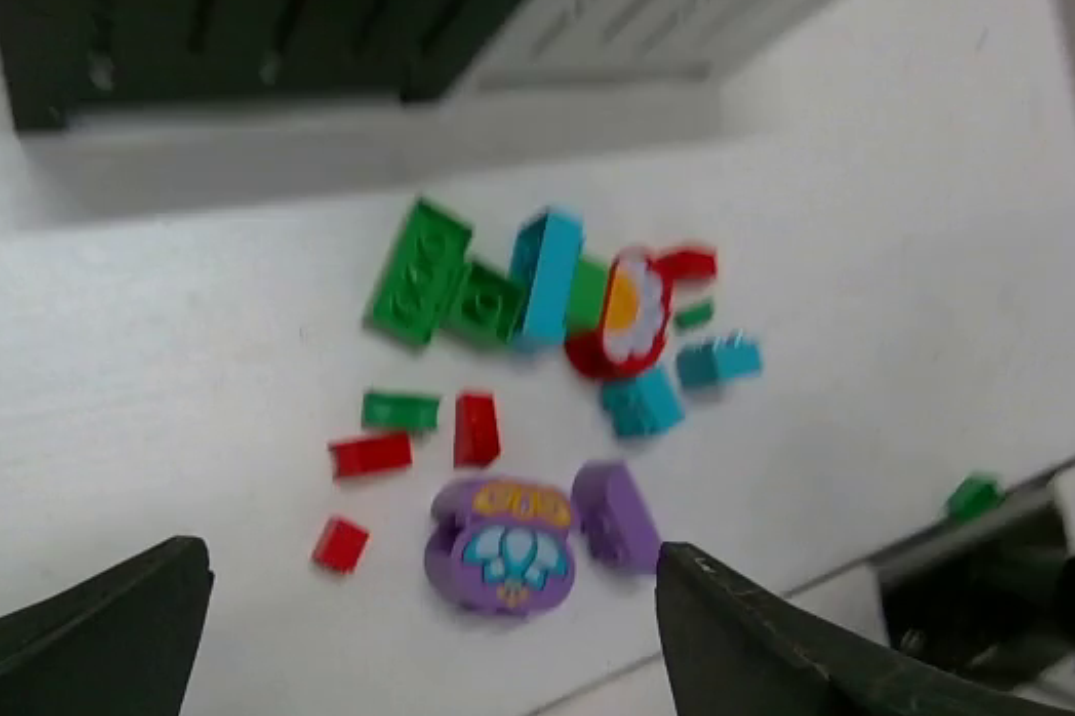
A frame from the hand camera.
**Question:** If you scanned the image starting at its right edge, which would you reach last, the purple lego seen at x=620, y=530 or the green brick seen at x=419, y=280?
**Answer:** the green brick

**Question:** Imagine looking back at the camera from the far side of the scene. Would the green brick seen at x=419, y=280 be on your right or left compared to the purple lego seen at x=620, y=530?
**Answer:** right

